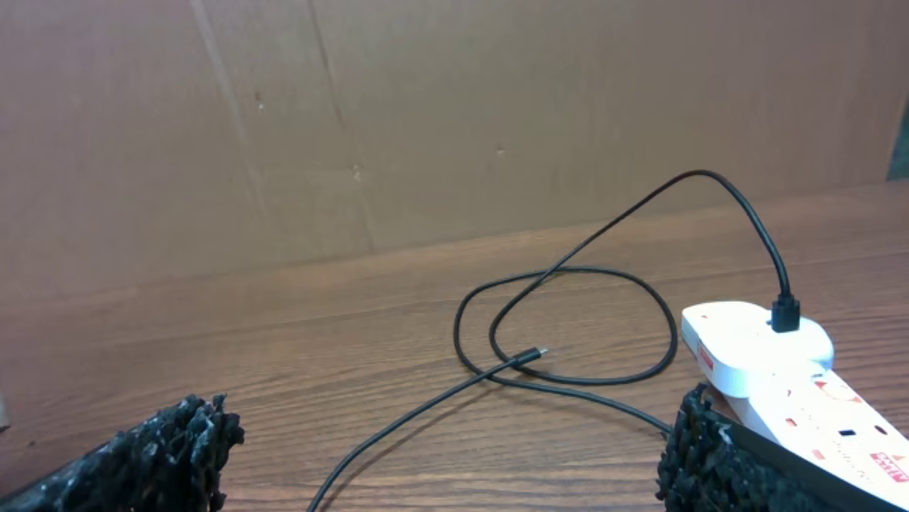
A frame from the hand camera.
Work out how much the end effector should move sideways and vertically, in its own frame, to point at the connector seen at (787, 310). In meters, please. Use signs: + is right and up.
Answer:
[+0.199, -0.072]
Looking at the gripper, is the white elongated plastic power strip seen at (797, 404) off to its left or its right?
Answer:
right
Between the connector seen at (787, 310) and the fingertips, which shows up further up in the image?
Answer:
the connector seen at (787, 310)
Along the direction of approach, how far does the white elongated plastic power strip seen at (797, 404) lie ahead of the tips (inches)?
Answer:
5.3
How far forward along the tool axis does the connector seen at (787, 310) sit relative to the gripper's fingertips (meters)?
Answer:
0.162
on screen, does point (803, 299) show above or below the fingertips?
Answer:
above
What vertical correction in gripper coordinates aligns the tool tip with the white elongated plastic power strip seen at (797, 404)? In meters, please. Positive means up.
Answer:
-0.117
